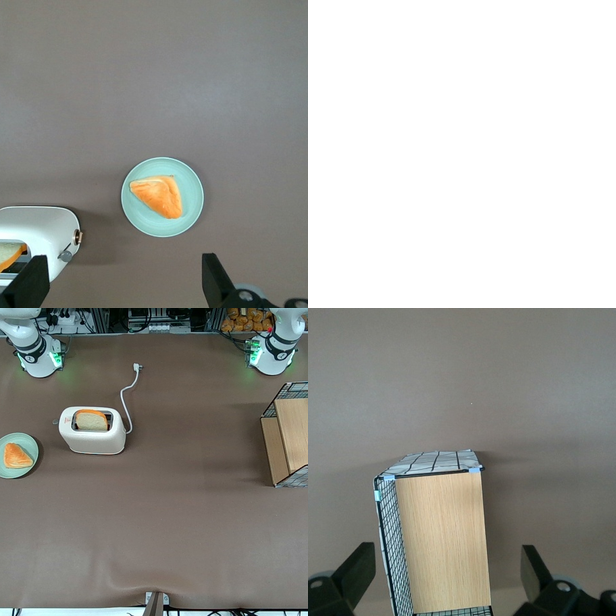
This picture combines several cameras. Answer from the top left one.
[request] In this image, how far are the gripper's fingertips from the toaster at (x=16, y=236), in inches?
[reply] 17.7 inches
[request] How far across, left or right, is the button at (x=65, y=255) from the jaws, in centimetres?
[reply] left 15.3 centimetres
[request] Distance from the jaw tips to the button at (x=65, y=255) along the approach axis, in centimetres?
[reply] 35.6 centimetres
